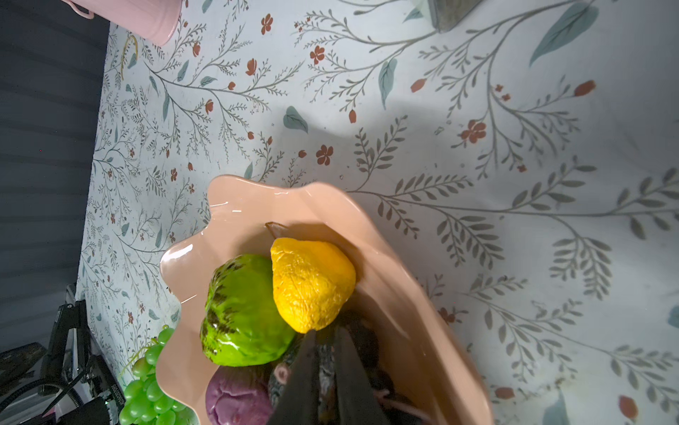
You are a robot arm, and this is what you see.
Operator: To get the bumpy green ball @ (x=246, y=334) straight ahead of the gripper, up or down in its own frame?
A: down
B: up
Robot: A
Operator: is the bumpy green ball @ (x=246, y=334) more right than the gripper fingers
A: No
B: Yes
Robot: A
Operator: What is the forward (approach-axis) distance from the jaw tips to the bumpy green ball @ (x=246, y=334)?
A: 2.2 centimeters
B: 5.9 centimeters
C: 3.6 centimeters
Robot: C
